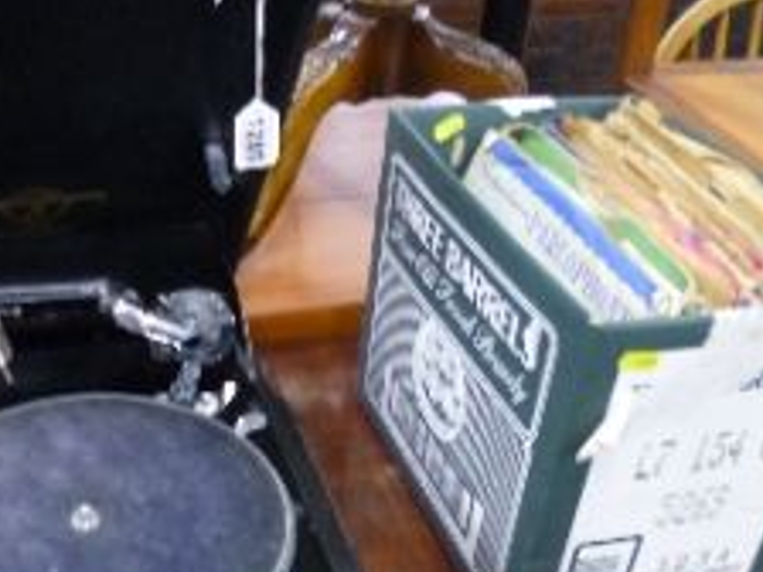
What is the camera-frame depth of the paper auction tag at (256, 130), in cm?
89.3
